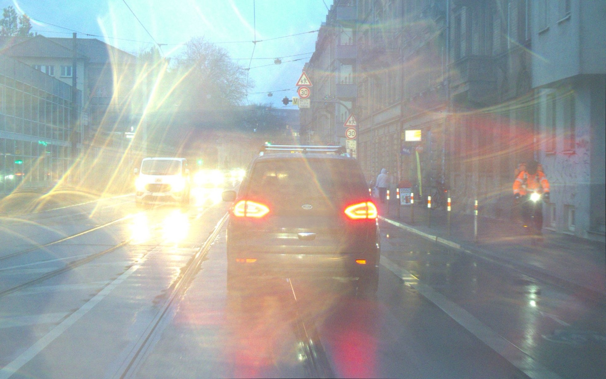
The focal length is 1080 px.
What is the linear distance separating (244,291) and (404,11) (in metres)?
46.8

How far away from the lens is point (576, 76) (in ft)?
75.0

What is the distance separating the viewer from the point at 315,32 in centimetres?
5300

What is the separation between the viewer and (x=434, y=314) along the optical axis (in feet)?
38.7

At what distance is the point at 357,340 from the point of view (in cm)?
1189

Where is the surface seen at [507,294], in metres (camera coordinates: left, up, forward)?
(-4.03, -2.11, 21.15)

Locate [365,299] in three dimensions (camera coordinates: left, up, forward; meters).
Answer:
(-0.71, -1.25, 11.95)

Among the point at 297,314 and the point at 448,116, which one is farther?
the point at 448,116

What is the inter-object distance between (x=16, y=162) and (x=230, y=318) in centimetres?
4500

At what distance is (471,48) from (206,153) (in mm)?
27264

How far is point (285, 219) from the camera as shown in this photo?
12.0m

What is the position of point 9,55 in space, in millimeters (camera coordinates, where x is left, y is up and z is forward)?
(14384, 6376, 53414)

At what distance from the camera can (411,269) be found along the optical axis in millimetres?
11806

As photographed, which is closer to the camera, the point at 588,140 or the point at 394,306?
the point at 394,306

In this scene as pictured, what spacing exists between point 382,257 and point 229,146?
6.85ft

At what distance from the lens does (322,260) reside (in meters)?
11.9

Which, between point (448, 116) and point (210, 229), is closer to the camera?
point (210, 229)

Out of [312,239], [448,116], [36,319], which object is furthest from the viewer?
[448,116]

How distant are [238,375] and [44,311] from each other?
217 cm

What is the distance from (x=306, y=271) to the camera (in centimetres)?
1186

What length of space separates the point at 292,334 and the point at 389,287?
1183 mm

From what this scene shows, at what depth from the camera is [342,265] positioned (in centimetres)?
1189

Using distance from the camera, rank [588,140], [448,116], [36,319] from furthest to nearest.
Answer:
[448,116], [588,140], [36,319]
